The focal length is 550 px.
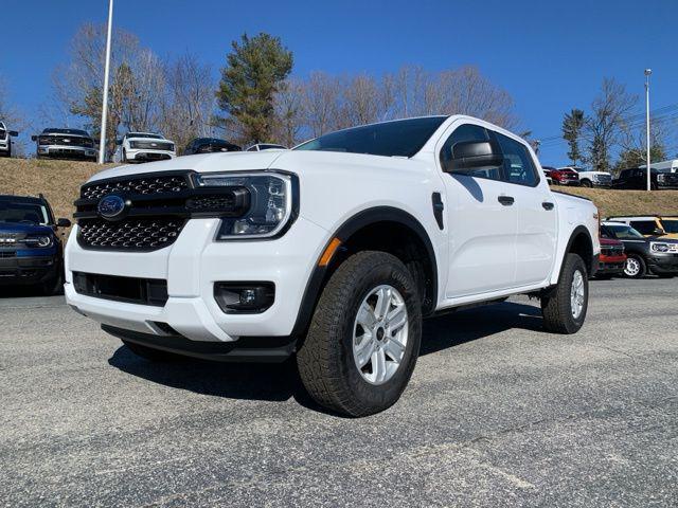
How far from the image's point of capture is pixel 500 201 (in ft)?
14.0

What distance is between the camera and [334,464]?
2.39 m

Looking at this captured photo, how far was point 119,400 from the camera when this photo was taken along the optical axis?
10.5ft

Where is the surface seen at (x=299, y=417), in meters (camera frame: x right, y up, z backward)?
(-0.21, -0.88, -2.94)

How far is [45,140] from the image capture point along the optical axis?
848 inches

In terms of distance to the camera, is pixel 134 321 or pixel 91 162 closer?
pixel 134 321

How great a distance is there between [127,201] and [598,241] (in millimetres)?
5223

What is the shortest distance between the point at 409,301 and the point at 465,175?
125 centimetres

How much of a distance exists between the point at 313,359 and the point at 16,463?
4.52ft

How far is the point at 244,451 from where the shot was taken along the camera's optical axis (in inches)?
98.4

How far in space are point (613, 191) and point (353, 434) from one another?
119 ft

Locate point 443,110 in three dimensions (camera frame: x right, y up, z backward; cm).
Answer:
(772, 1062, -4044)

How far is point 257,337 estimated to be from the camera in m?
2.59

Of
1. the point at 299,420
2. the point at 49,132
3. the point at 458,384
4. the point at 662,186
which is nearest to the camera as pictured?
the point at 299,420

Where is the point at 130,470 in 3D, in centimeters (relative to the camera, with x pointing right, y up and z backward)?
(-88, -92, -231)

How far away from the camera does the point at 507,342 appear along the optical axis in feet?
16.7

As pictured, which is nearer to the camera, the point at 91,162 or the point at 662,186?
the point at 91,162

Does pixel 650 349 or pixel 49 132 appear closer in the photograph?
pixel 650 349

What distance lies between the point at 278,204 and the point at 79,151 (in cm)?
2233

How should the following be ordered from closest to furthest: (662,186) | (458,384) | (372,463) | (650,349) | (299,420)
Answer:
1. (372,463)
2. (299,420)
3. (458,384)
4. (650,349)
5. (662,186)

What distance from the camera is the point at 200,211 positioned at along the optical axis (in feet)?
8.51

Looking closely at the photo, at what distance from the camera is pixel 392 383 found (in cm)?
308

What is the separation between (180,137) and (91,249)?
39.7 m
